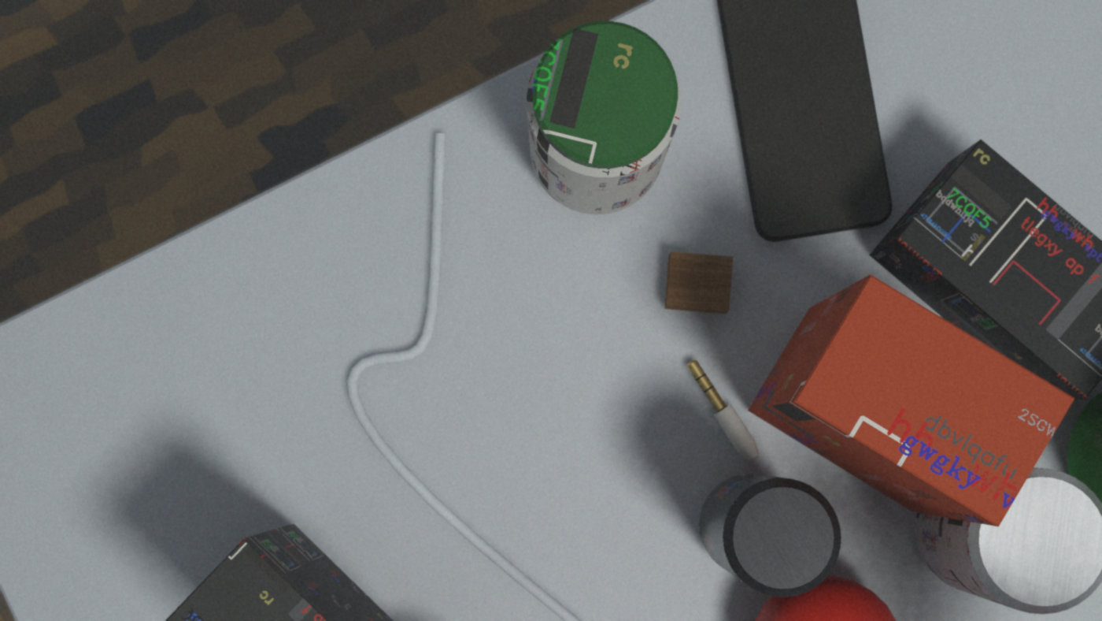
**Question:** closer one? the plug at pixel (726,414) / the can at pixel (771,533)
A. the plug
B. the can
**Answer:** B

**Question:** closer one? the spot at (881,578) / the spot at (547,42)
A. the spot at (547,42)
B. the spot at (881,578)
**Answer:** B

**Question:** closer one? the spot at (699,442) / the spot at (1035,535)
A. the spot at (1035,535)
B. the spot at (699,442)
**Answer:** A

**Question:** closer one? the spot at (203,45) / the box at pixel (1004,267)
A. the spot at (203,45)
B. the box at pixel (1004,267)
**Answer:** B

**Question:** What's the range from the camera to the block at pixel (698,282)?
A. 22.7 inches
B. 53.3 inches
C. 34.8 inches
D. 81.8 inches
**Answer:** C

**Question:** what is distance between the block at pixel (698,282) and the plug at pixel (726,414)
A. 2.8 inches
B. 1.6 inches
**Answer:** A

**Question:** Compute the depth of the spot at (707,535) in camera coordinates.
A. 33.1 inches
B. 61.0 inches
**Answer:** A

